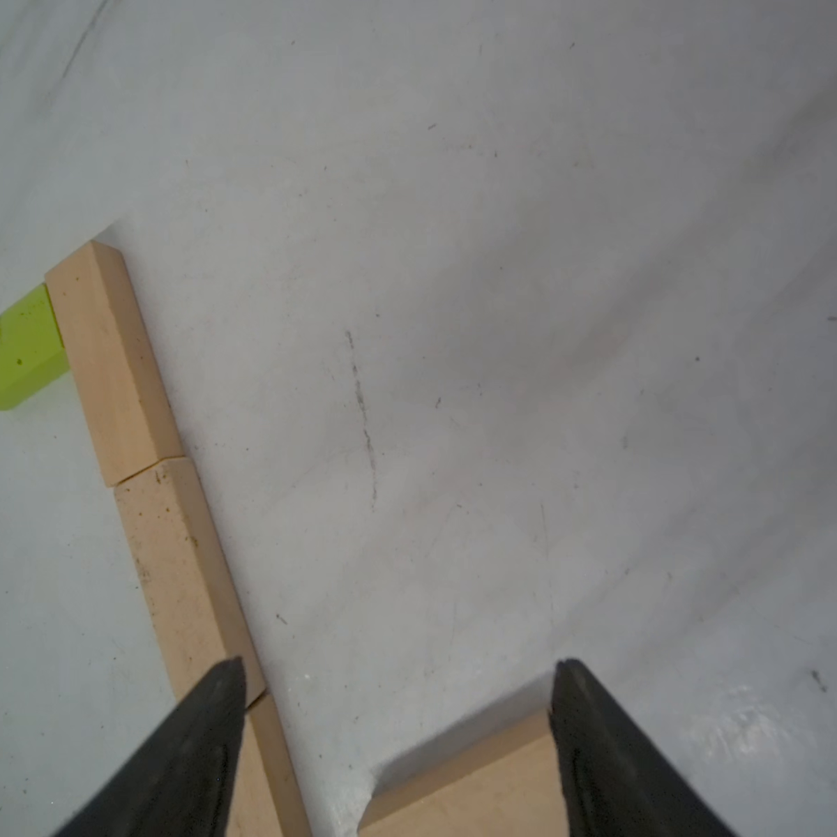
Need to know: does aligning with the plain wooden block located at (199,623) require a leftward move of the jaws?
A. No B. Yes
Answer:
B
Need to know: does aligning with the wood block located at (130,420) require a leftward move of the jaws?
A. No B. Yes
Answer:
B
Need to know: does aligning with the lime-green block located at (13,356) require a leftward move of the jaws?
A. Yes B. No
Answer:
A
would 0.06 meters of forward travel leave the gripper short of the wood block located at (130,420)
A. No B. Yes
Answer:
B
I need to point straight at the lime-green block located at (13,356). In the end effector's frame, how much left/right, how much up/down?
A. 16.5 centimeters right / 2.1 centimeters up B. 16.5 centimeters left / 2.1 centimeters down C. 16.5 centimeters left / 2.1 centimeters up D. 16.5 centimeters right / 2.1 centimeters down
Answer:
C
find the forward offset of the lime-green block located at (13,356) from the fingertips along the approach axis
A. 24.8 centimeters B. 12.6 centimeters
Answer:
B
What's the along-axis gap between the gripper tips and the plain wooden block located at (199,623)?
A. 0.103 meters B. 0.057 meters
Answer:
B
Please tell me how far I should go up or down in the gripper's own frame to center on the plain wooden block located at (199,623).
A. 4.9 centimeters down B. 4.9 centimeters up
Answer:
A
